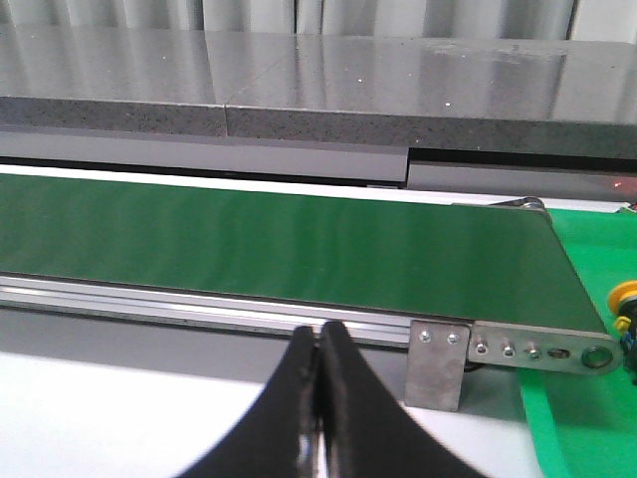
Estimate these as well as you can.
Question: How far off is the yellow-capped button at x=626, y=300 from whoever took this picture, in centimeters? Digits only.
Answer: 36.9

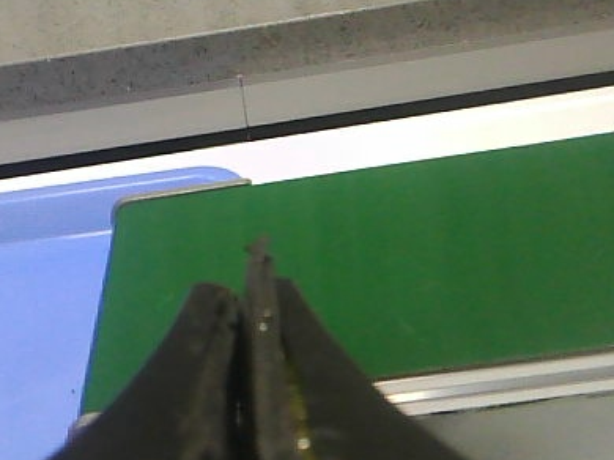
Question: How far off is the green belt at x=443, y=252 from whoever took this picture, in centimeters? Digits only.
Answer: 36.7

